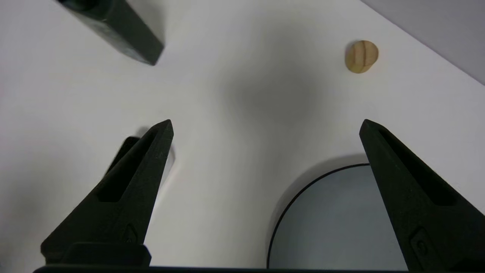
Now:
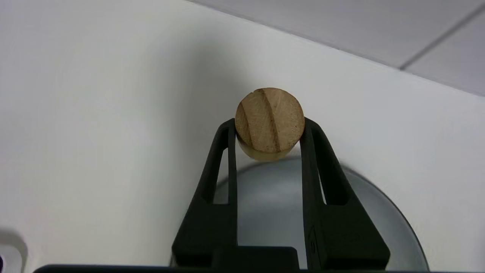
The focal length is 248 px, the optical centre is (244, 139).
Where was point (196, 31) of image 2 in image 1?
[350, 37]
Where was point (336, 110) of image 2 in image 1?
[458, 153]
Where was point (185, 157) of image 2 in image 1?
[306, 143]
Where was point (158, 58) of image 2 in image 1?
[309, 51]
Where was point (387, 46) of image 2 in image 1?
out of view
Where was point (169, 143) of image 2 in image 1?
[297, 126]
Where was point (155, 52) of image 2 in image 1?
[308, 45]
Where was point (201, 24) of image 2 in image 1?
[356, 31]
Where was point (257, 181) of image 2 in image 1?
[365, 186]
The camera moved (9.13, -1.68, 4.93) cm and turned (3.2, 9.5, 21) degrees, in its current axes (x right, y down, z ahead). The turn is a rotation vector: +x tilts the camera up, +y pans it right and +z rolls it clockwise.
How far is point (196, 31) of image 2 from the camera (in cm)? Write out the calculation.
Match in image 1: (350, 37)
Lens distortion: small
Corrected for the turn = (350, 37) rotated by (-3.2, -9.5, -21) degrees = (266, 35)
Parallax in x = 266 − 196 = 70 px
Pixels from centre = 266 − 244 = 22 px
Depth = (focal length × move right − pixels from centre × move ahead) / parallax = (248 × 9.13 − 22 × 4.93) / 70 = (2264.24 − 108.46) / 70 = 2155.78 / 70 = 30.8 cm
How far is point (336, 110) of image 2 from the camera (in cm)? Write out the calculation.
Match in image 1: (458, 153)
Lens distortion: small
Corrected for the turn = (458, 153) rotated by (-3.2, -9.5, -21) degrees = (389, 102)
Parallax in x = 389 − 336 = 53 px
Pixels from centre = 389 − 244 = 145 px
Depth = (focal length × move right − pixels from centre × move ahead) / parallax = (248 × 9.13 − 145 × 4.93) / 53 = (2264.24 − 714.85) / 53 = 1549.39 / 53 = 29.2 cm
